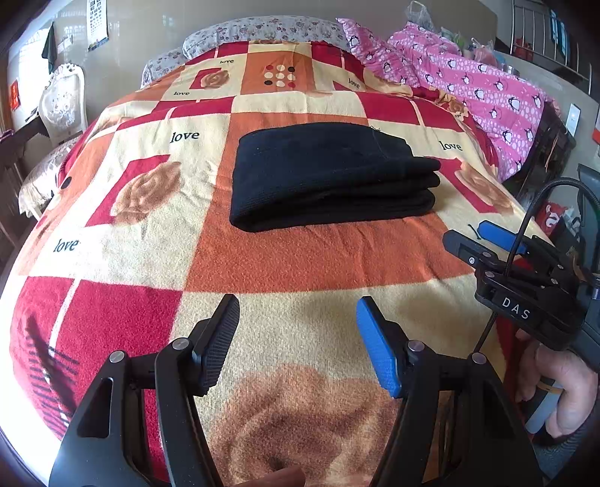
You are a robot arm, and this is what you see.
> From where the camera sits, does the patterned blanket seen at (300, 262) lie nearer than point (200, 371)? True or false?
false
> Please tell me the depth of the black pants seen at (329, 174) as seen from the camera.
The camera is 17.6 cm from the black pants seen at (329, 174).
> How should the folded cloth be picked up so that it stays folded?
Grip all of its layers together and lift it slowly, keeping it level.
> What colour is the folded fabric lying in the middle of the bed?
Black
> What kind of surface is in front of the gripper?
It is a bed covered with a patterned blanket in red, orange and cream.
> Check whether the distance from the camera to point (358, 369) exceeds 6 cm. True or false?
true
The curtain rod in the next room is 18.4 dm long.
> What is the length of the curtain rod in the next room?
18.4 dm
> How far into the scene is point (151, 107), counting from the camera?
About 49.8 cm from the camera.
